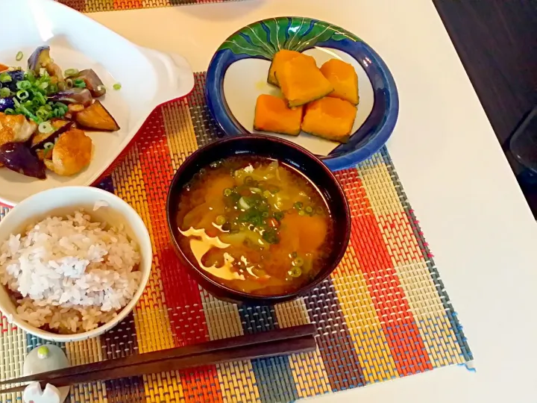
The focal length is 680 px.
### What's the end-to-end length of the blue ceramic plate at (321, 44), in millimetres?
155mm

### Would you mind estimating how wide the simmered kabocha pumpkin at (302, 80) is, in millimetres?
42mm

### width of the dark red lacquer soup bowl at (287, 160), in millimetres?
115mm

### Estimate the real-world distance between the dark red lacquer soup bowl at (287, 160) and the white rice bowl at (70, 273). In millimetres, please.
171mm

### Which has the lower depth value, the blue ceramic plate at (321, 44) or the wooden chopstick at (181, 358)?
the wooden chopstick

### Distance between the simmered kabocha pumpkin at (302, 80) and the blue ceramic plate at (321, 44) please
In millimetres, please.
63mm

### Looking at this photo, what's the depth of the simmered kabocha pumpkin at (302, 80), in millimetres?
531mm

